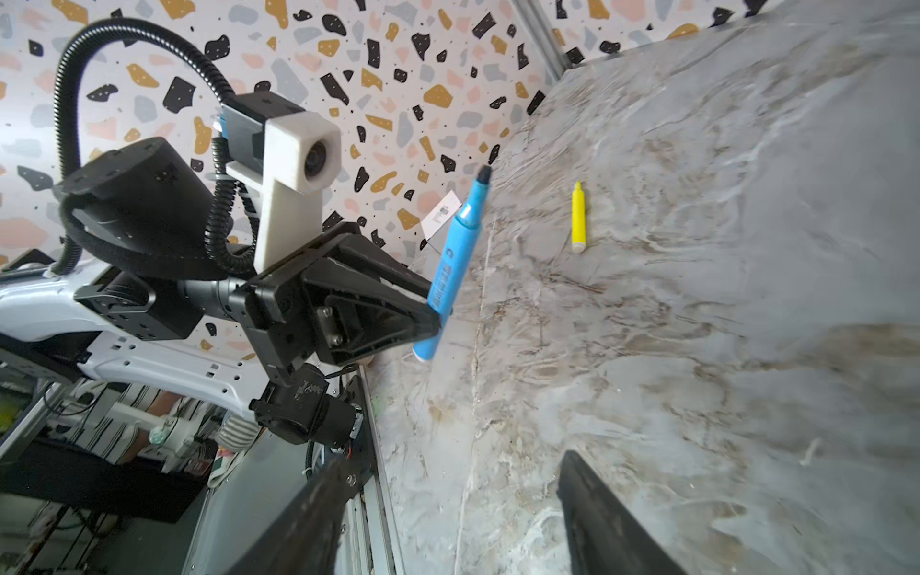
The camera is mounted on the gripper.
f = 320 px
Would a 10 centimetres advance of the TCP along its approach vector fall short of the yellow pen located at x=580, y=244? Yes or no?
=> yes
For the yellow pen, what's the left/right correction for the gripper (centimeters)? Tell me briefly.
=> Something like 14.6 centimetres to the right.
